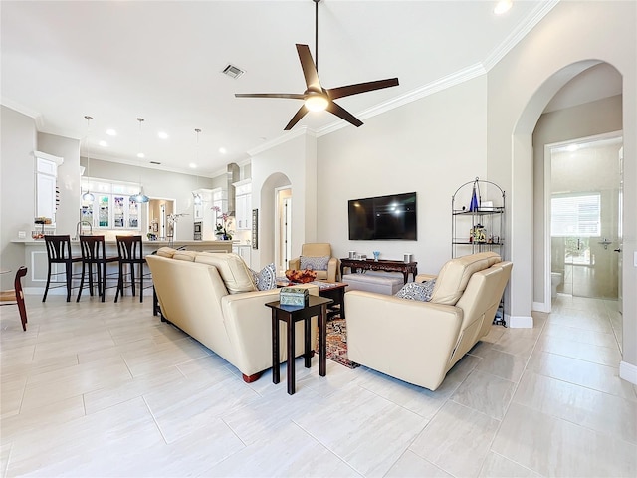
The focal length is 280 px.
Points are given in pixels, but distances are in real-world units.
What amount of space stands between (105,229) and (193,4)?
24.5ft

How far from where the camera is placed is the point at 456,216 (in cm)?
410

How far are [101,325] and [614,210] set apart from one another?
817cm

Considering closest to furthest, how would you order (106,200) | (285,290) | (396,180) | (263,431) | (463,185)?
(263,431), (285,290), (463,185), (396,180), (106,200)

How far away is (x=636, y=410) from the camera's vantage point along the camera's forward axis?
1.78 meters

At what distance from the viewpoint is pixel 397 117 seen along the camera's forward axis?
470 cm

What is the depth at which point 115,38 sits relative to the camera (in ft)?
10.4

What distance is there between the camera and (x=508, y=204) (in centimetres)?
347

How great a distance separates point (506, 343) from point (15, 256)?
7.56m

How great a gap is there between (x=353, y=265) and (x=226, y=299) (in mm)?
3238

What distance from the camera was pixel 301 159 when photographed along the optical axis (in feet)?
19.9

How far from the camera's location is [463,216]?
13.3ft

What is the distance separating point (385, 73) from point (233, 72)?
210 centimetres

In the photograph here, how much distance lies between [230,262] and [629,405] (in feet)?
9.48

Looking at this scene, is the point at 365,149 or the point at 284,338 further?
the point at 365,149

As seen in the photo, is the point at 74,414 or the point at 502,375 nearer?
the point at 74,414

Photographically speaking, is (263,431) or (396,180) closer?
(263,431)

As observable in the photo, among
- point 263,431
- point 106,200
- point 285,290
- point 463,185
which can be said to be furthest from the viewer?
point 106,200

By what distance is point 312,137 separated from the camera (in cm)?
609

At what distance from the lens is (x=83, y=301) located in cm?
469

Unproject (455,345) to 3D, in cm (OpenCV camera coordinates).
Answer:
(92, 72, 189)

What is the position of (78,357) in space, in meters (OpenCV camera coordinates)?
(-2.19, 1.07, 2.54)

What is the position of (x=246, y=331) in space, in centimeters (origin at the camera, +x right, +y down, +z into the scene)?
(-53, 67, 204)
